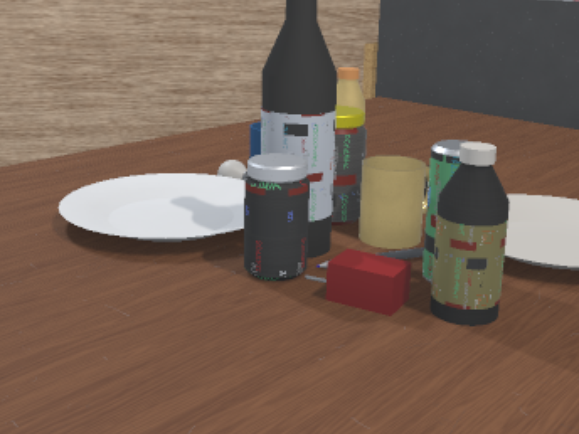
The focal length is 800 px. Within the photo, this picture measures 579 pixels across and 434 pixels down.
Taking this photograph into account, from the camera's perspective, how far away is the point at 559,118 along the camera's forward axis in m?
1.502

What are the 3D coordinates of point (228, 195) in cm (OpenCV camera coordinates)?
(-7.6, -2.6, 99.5)

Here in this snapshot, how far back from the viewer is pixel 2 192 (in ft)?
3.346

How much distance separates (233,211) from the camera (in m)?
0.955

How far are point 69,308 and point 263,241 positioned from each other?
0.591 ft

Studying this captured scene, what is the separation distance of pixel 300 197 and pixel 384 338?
6.33 inches

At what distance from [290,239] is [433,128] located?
775 millimetres

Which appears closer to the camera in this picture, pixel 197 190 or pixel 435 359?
pixel 435 359

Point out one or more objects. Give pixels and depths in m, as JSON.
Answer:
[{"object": "jar", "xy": [276, 216], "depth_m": 0.742}, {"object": "bottle", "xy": [303, 96], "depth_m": 0.771}, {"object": "plate", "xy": [159, 206], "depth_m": 0.969}]

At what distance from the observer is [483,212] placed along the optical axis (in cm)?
65.2

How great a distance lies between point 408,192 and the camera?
33.09 inches

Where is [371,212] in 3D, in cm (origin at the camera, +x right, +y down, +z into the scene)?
(8.7, -0.5, 85.7)

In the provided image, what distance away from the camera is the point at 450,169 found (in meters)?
0.723

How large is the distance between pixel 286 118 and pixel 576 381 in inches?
14.06

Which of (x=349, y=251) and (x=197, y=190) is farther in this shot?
(x=197, y=190)

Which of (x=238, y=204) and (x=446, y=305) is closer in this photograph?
(x=446, y=305)

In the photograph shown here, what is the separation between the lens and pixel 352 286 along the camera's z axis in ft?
2.334

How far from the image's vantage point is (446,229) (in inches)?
26.40
